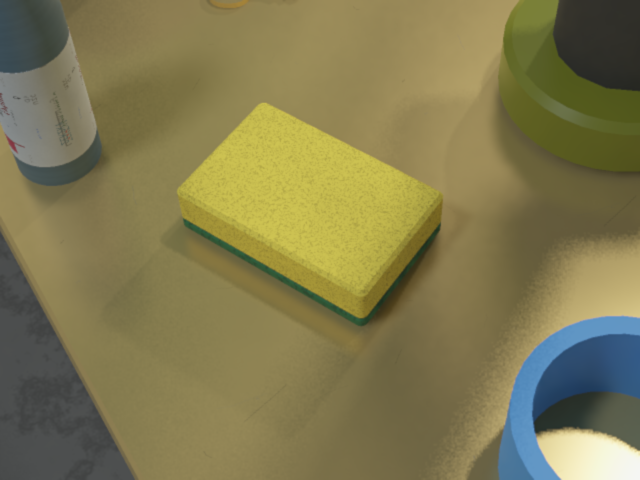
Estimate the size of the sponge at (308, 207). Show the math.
Real size ≈ 10.8 cm
Endpoints: (213, 152), (411, 266)
Size in the image = √((411 - 213)² + (266 - 152)²) = 228 px
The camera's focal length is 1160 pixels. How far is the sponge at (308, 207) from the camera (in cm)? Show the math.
Distance from the camera = focal length · real size / size in the image = 1160 · 10.8 / 228 = 54.9 cm
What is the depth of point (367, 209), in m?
0.525
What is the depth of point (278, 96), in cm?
60.4
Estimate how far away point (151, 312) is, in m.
0.529
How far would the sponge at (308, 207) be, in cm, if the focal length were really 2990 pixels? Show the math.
Distance from the camera = focal length · real size / size in the image = 2990 · 10.8 / 228 = 141.6 cm
